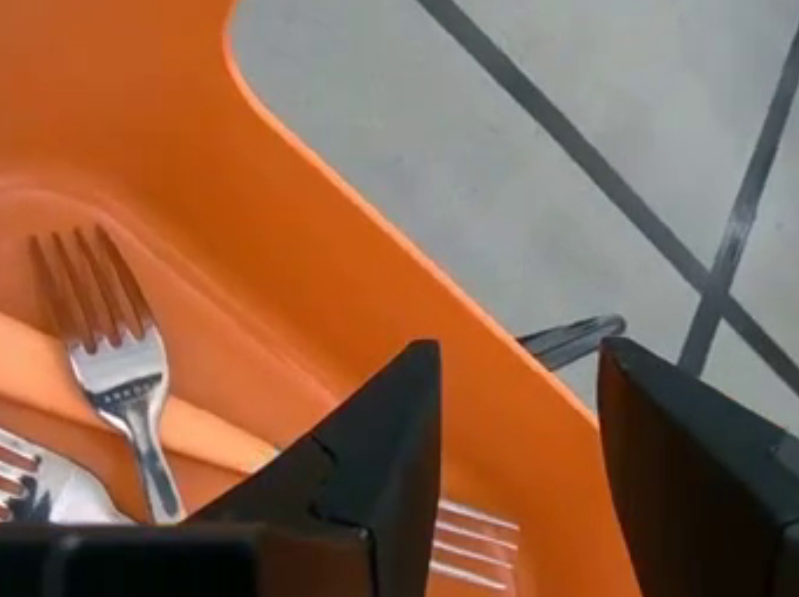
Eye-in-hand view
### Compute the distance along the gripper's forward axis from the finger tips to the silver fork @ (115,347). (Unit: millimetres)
~95 millimetres

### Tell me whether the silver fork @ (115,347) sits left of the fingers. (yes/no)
yes

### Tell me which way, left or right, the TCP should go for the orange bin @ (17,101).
left

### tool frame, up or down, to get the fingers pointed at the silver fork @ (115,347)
down

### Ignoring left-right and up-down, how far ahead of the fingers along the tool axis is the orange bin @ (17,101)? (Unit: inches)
~3.7 inches

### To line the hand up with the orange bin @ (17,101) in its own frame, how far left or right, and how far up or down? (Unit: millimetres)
left by 121 millimetres, then up by 20 millimetres

